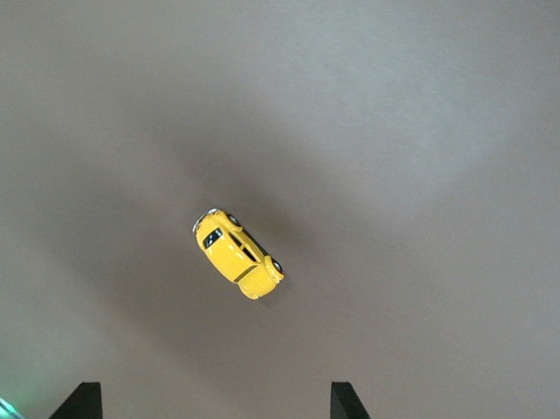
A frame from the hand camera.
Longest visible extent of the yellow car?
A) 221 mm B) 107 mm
B) 107 mm
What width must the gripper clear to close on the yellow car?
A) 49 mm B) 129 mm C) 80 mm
A) 49 mm
